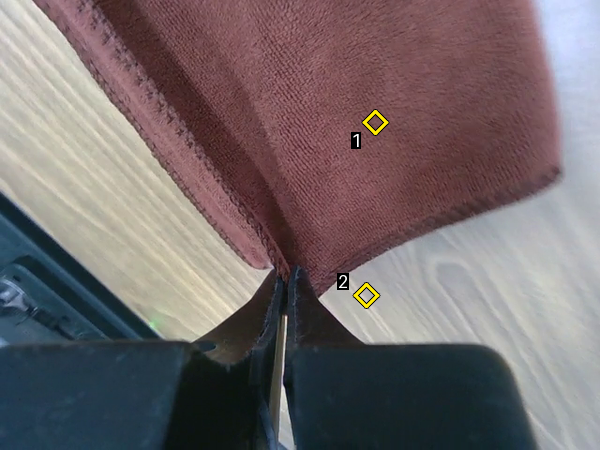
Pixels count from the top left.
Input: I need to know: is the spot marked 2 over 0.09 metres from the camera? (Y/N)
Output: Y
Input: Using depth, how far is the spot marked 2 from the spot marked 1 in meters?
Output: The distance is about 0.091 metres.
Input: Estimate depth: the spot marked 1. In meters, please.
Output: The spot marked 1 sits about 0.140 metres away.
